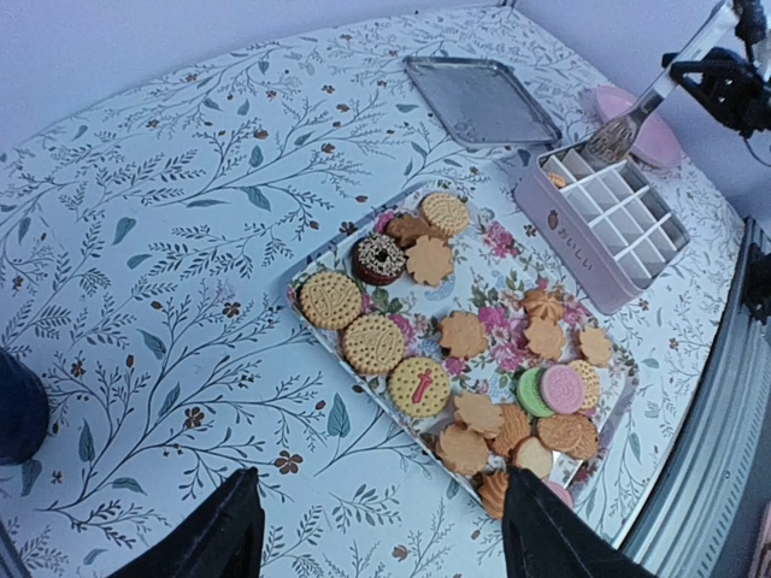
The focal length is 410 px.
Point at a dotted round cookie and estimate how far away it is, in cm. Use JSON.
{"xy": [418, 382], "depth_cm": 30.6}
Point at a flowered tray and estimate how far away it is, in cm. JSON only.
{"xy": [494, 276], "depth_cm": 37.8}
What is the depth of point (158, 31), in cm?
37.6
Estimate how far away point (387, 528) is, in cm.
25.9
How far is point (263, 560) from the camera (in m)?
0.230
